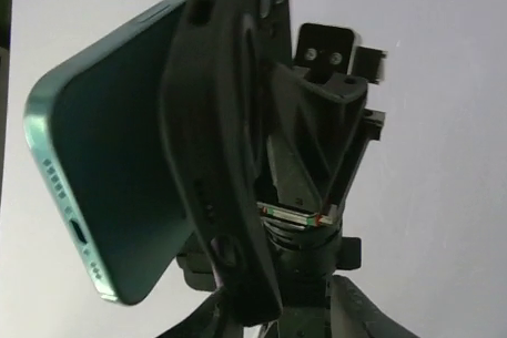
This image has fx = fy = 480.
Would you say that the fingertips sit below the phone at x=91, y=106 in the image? Yes.
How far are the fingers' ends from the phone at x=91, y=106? 0.076 metres.
